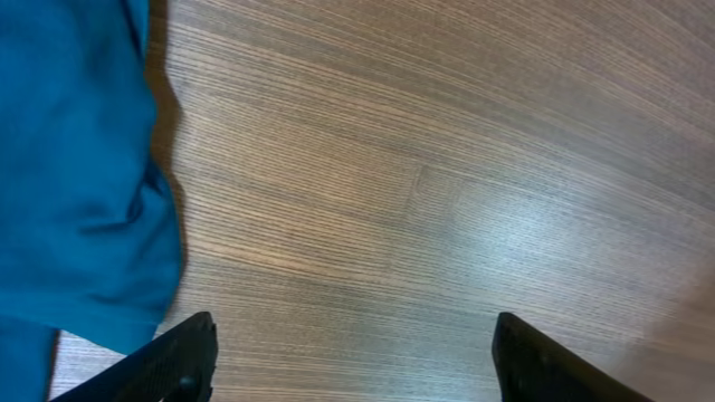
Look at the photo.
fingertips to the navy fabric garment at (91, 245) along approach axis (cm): 8.7
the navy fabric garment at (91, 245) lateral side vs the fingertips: left
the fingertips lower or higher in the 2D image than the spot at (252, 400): higher
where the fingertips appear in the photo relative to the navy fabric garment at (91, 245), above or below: below
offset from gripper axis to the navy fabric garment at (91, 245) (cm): 13.9 left; 3.1 down
